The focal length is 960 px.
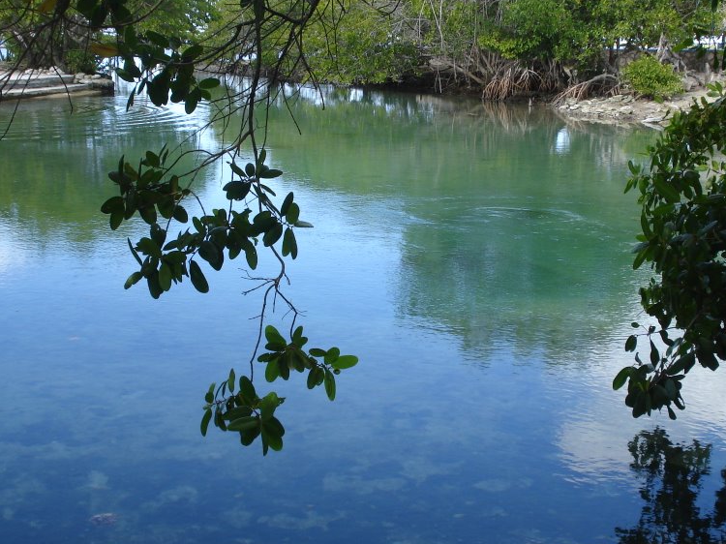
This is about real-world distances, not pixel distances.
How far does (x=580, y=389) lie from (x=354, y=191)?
13.8 feet

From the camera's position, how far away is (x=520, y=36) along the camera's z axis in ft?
53.0

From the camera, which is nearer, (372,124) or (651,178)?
(651,178)

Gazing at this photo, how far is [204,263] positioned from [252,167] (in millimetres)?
3170

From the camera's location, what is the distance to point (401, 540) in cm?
282

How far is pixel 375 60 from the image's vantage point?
56.1 ft

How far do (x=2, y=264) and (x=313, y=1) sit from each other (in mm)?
3791

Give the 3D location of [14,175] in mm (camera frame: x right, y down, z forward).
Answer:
(-3011, -831, 8227)

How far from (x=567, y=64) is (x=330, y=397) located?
52.1 ft

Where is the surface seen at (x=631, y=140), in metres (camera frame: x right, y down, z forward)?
(3.17, -1.55, 11.30)

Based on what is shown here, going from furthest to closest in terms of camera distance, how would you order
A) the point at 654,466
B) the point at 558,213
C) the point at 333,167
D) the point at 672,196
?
the point at 333,167 > the point at 558,213 > the point at 654,466 > the point at 672,196

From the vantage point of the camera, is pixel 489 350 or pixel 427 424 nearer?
pixel 427 424

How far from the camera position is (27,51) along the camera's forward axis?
187 cm

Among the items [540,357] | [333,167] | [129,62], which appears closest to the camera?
[129,62]

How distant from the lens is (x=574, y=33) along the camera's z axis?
15.4m

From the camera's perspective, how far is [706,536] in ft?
9.34

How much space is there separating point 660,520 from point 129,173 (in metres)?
1.94

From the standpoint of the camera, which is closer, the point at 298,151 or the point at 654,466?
the point at 654,466

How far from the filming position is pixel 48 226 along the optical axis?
21.0 feet

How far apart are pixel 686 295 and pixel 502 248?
341 centimetres

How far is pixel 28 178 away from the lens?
8119 millimetres

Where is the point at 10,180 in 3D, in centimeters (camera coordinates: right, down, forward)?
(-296, -77, 799)

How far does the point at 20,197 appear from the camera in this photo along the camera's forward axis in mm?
7276
